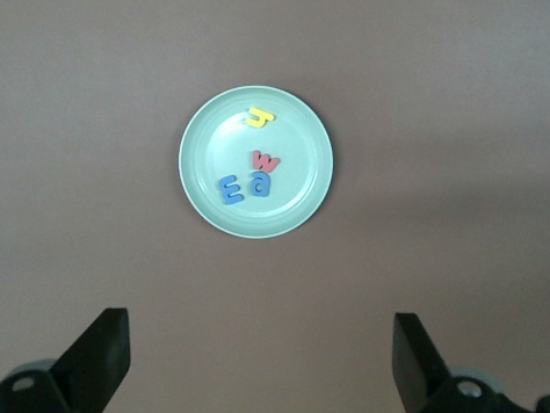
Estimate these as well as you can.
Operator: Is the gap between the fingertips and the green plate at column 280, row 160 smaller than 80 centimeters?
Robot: Yes.
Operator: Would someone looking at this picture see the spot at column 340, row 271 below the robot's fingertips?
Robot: No.
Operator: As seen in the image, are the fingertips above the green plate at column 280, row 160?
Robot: No.
